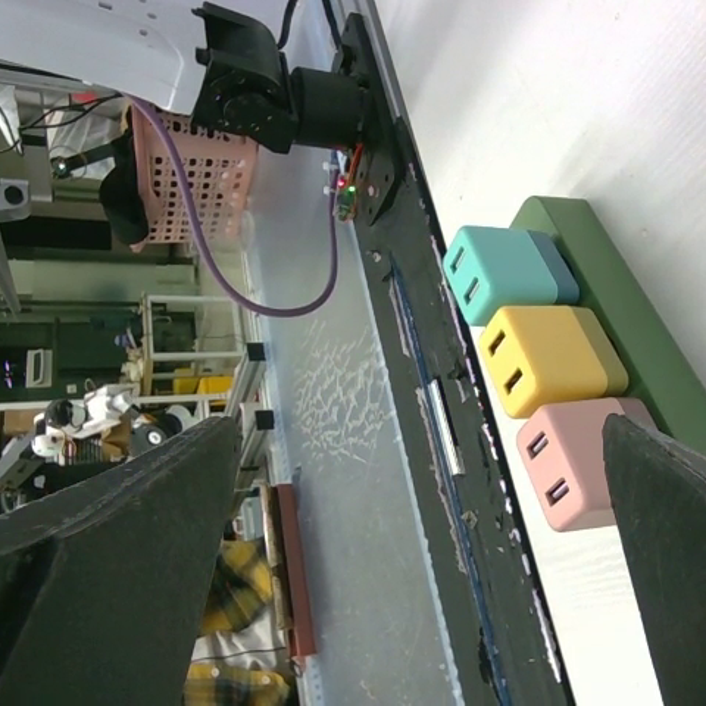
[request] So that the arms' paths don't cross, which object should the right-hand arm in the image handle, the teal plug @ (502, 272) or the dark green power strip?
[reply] The dark green power strip
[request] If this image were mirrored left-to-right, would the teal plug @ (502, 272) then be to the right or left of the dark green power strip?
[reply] Right
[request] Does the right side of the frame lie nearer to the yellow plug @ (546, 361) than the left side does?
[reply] Yes
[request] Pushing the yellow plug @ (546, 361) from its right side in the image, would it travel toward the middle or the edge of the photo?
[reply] The middle
